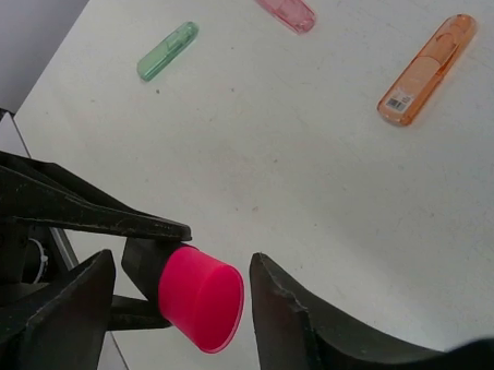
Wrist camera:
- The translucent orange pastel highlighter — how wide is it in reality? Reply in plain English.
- Maybe 24 mm.
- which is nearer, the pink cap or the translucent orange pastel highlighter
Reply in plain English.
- The closer one is the pink cap.
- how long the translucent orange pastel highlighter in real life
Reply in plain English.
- 87 mm end to end.
